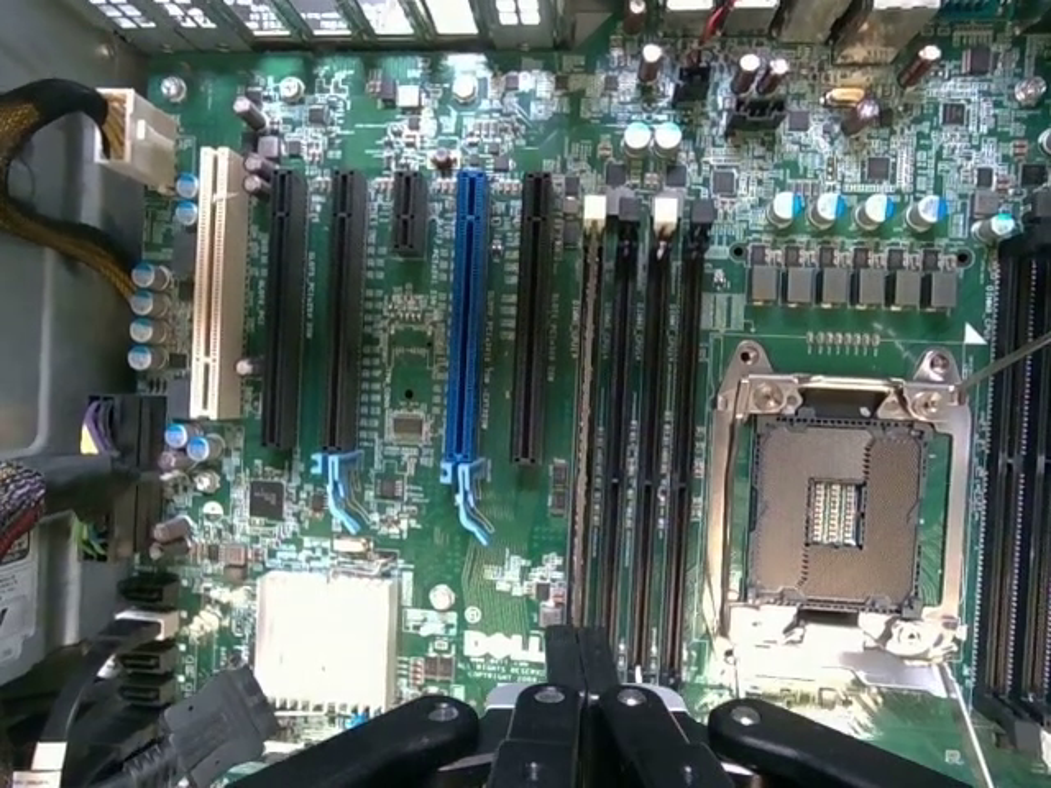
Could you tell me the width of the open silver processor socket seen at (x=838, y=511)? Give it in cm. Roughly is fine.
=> 8 cm.
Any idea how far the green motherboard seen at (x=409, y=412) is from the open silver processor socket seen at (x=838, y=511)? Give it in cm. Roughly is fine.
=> 14 cm.
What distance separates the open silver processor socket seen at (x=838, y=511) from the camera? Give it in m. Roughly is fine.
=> 0.20 m.
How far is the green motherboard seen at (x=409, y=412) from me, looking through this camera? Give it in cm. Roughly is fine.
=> 21 cm.
